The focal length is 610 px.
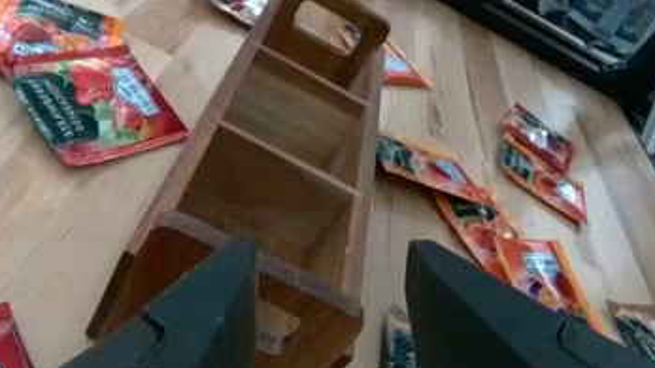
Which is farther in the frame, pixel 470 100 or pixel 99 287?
pixel 470 100

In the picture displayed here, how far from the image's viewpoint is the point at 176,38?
369 millimetres

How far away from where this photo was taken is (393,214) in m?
0.352

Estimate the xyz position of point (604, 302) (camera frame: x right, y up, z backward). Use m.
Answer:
(0.173, -0.074, -0.396)

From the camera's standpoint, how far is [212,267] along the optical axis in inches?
3.52

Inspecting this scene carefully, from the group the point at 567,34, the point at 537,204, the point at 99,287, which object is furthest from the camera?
the point at 567,34

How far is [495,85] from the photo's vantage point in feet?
1.928

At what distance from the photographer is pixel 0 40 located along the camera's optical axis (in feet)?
0.921

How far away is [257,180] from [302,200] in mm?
20

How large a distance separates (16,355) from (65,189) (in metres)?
0.079

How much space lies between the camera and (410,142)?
41.4cm

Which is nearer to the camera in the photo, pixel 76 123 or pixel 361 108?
pixel 76 123

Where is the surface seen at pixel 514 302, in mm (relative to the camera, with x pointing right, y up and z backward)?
(24, -15, -81)

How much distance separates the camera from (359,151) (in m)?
0.284

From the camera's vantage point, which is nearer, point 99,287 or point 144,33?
point 99,287

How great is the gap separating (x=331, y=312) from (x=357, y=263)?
4.4 cm

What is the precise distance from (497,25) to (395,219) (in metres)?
0.443

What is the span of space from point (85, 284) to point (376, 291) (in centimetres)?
13.7

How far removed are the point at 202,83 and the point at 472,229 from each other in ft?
0.593

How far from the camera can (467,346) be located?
0.272 ft

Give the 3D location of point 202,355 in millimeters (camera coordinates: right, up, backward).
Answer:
(-13, -18, -64)

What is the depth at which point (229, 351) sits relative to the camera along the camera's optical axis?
7.5cm

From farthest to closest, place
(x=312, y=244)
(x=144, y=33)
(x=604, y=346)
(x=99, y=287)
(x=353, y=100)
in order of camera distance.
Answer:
(x=144, y=33)
(x=353, y=100)
(x=312, y=244)
(x=99, y=287)
(x=604, y=346)
